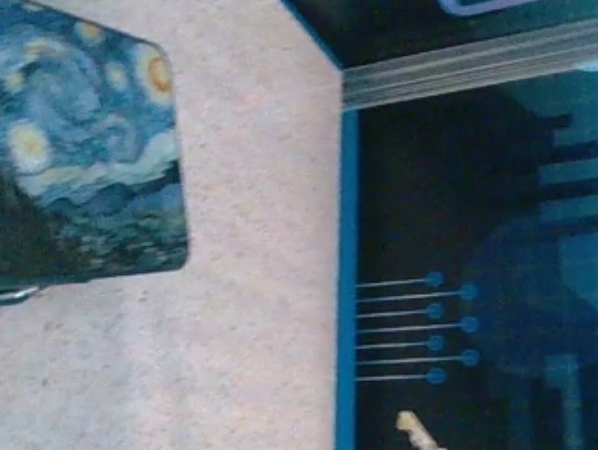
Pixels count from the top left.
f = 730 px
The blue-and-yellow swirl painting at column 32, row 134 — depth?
Around 0.343 m
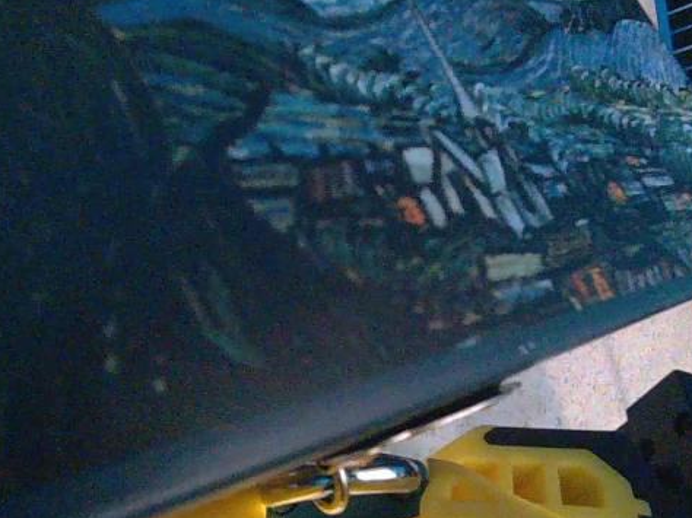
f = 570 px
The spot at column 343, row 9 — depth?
Around 0.073 m
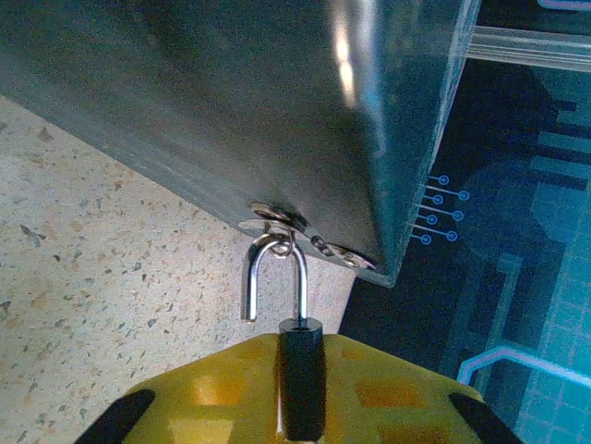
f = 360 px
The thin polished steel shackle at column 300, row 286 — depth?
Around 0.095 m
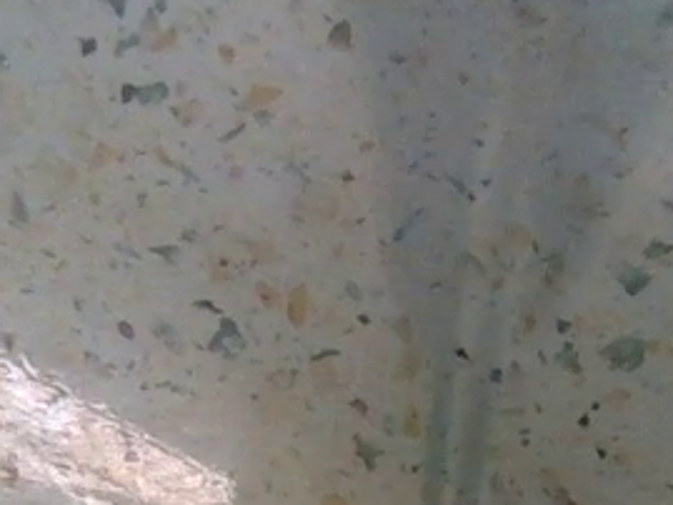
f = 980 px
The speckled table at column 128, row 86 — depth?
Around 0.086 m
